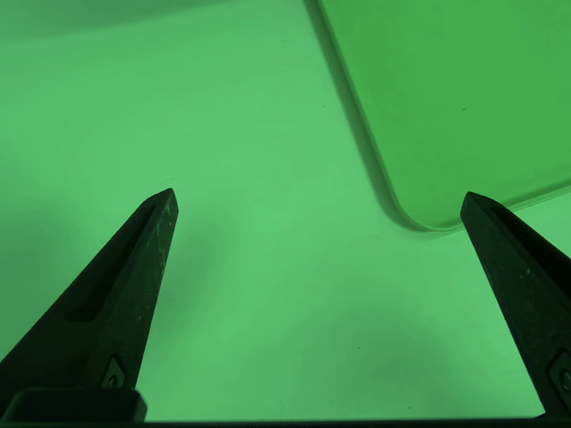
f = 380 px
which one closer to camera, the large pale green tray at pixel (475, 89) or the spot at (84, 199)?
spot at (84, 199)
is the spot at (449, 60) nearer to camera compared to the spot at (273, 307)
No
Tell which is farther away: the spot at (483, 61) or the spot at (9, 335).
spot at (483, 61)
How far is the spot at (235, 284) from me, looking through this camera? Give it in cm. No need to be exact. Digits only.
26
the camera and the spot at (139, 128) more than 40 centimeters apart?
No
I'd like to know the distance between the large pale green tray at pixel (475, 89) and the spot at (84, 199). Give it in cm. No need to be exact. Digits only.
30
